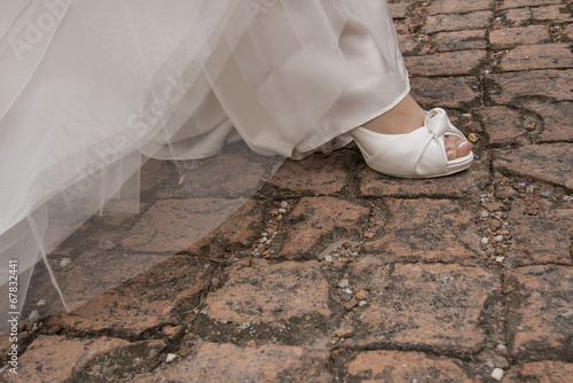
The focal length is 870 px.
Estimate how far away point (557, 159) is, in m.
1.16
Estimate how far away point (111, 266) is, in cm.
105.5
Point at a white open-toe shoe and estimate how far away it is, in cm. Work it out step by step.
Pixel: (413, 149)
Edges: (360, 150), (470, 151)
Span in pixels = √((470 - 360)² + (151 - 150)²) = 110 px
Physical span ≈ 14.7 cm
Depth = focal length · physical span / span in pixels = 870 · 14.7 / 110 = 116.3 cm
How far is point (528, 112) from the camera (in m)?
1.28
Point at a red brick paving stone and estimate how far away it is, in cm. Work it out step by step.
Pixel: (142, 299)
Edges: (47, 325), (212, 270)
Span in pixels = √((212 - 47)² + (325 - 270)²) = 174 px
Physical span ≈ 20.5 cm
Depth = focal length · physical span / span in pixels = 870 · 20.5 / 174 = 102.5 cm
